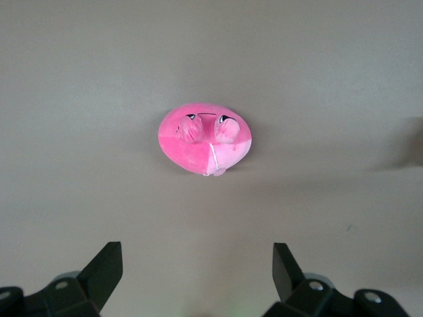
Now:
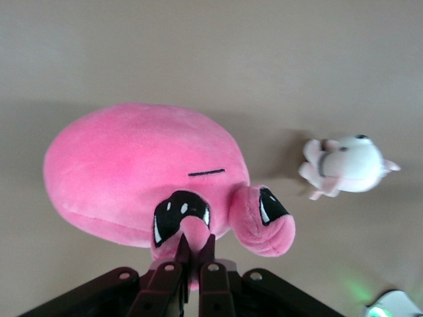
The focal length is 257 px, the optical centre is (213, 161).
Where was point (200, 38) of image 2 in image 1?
[316, 53]
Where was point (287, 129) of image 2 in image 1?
[408, 117]
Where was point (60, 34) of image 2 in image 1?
[215, 71]
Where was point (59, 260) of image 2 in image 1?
[215, 250]
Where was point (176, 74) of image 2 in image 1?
[300, 85]
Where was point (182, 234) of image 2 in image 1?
moved
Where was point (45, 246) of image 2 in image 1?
[205, 238]
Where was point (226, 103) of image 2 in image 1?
[344, 102]
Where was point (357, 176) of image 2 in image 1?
out of view
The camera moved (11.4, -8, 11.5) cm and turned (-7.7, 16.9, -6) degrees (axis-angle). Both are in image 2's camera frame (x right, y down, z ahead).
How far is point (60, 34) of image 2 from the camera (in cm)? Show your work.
Same point in image 1: (215, 71)
Lens distortion: small
With the camera's turn undone = (215, 71) rotated by (7.7, -16.9, 6) degrees = (147, 22)
Shift in x = 147 − 60 = 87 px
Pixels from centre = 147 − 213 = -66 px
Depth = (focal length × move right − pixels from centre × move ahead) ÷ shift = (257 × 11.4 − (-66) × 11.5) ÷ 87 = (2929.8 − (-759)) ÷ 87 = 3688.8 ÷ 87 = 42.4 cm
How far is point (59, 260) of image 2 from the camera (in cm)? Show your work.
Same point in image 1: (215, 250)
Lens distortion: small
With the camera's turn undone = (215, 250) rotated by (7.7, -16.9, 6) degrees = (131, 212)
Shift in x = 131 − 59 = 72 px
Pixels from centre = 131 − 213 = -82 px
Depth = (focal length × move right − pixels from centre × move ahead) ÷ shift = (257 × 11.4 − (-82) × 11.5) ÷ 72 = (2929.8 − (-943)) ÷ 72 = 3872.8 ÷ 72 = 53.8 cm
